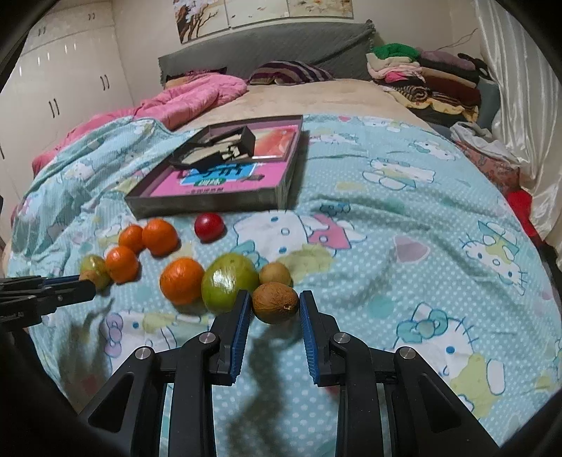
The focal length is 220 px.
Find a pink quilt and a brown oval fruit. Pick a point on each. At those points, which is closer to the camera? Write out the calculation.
Pink quilt: at (183, 102), depth ≈ 68.5 cm
Brown oval fruit: at (275, 301), depth ≈ 10.9 cm
Comparison: 10.9 < 68.5
Answer: brown oval fruit
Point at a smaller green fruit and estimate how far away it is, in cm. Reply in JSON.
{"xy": [95, 269], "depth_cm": 17.3}
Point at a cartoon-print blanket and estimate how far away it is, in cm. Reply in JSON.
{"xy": [404, 246], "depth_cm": 16.4}
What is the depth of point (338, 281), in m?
0.153
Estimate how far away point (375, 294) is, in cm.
14.5
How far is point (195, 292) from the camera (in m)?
0.156
